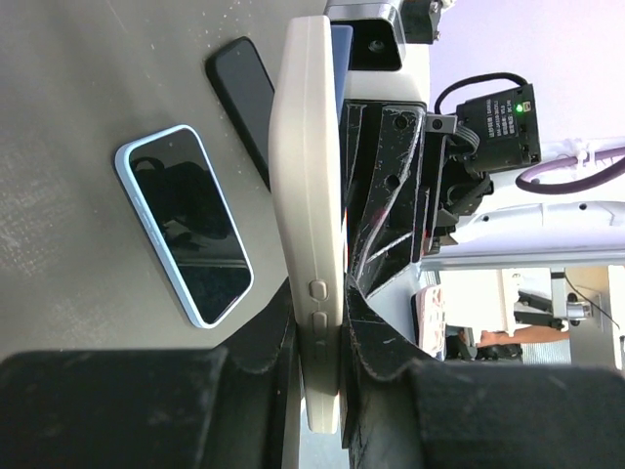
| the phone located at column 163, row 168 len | 15.1 cm |
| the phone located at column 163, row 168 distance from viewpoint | 27.2 cm |
